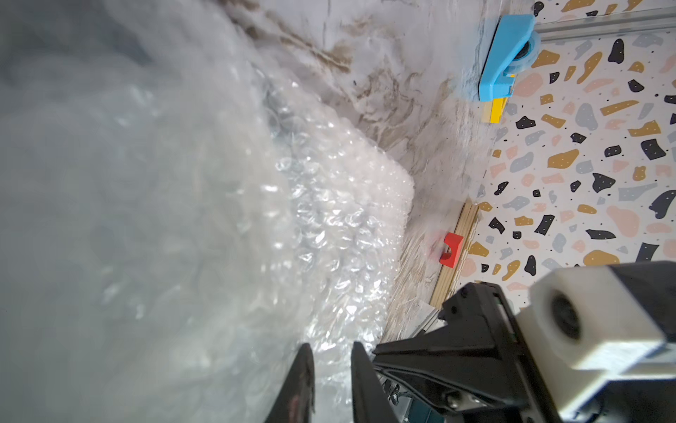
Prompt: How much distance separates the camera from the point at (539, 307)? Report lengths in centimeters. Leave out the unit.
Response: 12.0

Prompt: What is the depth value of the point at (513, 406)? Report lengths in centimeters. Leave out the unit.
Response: 13.5

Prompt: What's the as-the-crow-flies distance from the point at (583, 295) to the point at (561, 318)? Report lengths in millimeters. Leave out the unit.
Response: 19

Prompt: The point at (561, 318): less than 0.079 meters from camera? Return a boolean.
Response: false

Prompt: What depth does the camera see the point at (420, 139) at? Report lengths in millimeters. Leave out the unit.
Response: 247

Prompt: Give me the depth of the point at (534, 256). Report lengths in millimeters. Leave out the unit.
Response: 631

